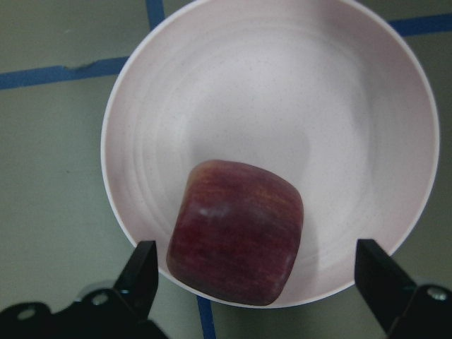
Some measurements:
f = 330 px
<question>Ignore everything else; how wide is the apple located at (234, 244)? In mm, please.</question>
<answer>59 millimeters</answer>
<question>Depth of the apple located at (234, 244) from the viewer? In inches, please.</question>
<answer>5.9 inches</answer>
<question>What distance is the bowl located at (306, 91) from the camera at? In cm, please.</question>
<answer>20.3 centimeters</answer>
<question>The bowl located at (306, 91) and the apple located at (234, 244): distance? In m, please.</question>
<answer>0.107 meters</answer>
